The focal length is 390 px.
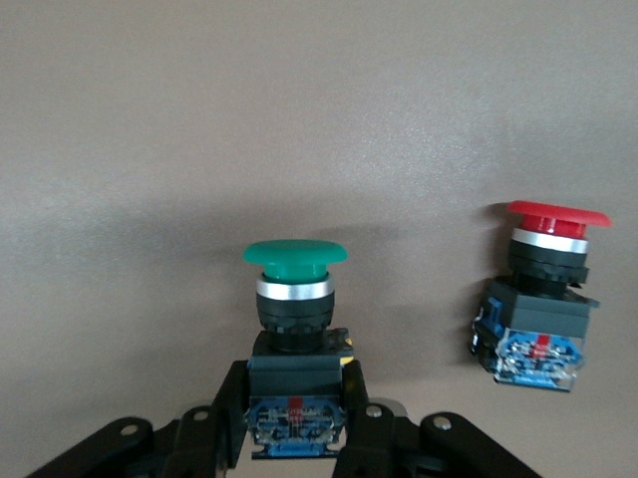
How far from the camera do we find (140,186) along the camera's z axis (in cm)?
17.8

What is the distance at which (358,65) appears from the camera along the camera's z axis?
0.565 ft

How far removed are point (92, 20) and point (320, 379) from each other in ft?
0.598

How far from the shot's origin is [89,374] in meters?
0.189

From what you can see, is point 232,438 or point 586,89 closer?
point 232,438

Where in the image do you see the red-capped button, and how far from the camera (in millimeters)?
[544,298], 158 millimeters

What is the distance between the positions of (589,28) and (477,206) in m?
0.092

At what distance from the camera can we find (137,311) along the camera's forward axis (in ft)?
0.608

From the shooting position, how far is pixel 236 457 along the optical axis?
0.424ft

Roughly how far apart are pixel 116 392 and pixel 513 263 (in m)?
0.197

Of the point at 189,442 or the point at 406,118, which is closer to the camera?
the point at 189,442

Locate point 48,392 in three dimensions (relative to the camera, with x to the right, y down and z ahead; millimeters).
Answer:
(-136, 76, 190)

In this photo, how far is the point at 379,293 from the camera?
0.184 m

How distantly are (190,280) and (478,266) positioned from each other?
13.7 cm

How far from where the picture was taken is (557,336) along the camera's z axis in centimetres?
15.8

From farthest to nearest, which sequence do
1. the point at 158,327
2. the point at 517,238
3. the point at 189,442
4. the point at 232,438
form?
the point at 158,327 → the point at 517,238 → the point at 232,438 → the point at 189,442

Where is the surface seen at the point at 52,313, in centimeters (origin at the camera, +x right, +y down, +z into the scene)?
(-13.0, 3.5, 18.5)

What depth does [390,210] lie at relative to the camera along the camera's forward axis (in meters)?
0.180
